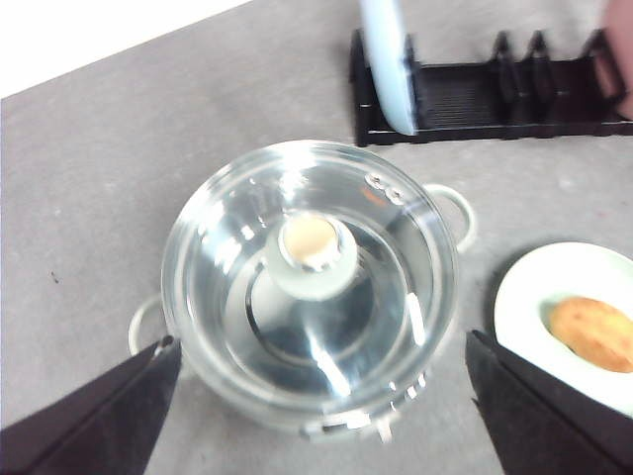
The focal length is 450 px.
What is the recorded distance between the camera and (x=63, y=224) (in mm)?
542

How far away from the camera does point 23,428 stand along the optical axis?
0.08m

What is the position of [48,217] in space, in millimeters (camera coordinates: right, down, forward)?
(-338, -24, 545)

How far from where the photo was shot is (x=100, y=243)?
0.53m

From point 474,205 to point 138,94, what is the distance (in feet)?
1.55

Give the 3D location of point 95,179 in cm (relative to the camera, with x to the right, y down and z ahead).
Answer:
(-29.4, -7.2, 56.7)

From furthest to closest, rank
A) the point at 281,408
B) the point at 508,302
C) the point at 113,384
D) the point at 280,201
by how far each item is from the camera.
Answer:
the point at 508,302 > the point at 280,201 > the point at 281,408 > the point at 113,384

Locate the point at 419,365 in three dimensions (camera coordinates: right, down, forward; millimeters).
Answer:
(70, 100, 349)

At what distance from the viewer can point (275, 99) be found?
62.2 centimetres

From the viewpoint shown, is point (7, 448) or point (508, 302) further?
point (508, 302)

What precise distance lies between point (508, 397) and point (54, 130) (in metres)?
0.66

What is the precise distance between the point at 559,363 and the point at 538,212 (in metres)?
0.18

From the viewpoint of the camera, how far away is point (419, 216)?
0.39 meters

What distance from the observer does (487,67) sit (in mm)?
629

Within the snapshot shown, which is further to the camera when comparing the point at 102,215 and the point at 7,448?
the point at 102,215

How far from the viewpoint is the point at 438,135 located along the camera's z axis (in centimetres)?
58.8

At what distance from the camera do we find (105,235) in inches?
21.13

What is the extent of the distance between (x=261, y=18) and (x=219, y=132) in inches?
8.52

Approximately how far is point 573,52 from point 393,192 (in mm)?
469

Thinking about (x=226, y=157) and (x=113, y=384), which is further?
(x=226, y=157)

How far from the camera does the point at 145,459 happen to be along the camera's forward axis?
0.11m

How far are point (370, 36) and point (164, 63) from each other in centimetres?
34.5

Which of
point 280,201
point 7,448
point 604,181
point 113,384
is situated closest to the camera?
point 7,448
